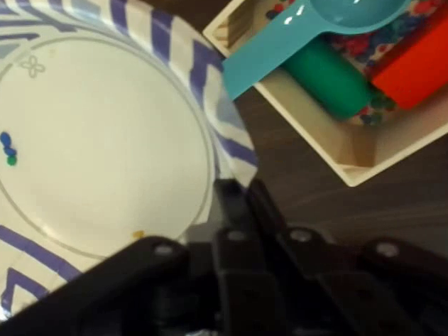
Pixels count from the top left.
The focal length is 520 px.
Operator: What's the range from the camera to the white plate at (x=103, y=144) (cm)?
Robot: Maybe 21.4cm.
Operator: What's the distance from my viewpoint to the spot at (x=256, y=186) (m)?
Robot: Close to 0.164m.
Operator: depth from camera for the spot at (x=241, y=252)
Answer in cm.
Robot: Around 12.0cm.
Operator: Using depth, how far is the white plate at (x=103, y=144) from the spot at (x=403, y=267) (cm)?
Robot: I'd say 13.2cm.
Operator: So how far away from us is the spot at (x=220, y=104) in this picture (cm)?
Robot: 16.4cm.
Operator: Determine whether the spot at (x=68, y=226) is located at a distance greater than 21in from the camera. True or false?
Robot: False.
